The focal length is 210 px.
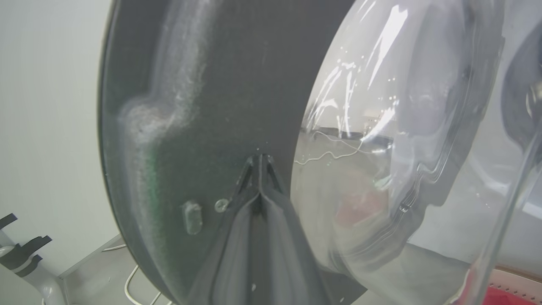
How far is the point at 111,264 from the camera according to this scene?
2.470 ft

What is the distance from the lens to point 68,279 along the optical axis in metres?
0.689

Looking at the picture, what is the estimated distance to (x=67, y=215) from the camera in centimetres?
61.6

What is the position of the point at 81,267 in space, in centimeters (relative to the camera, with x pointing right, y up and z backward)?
(-69.8, -45.3, -73.5)

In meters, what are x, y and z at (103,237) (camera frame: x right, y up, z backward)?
(-0.588, -0.324, -0.720)

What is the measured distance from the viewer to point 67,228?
0.624 meters

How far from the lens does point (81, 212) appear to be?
2.110ft

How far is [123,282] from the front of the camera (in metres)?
0.682

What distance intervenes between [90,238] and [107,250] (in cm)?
12.0

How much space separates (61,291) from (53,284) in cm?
3.1

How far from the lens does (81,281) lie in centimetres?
68.9

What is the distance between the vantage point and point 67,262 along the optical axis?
0.651 meters

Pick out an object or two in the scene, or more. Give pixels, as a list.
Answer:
- glass window [380, 126]

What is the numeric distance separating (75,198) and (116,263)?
1.012 ft

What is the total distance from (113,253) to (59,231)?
243 mm
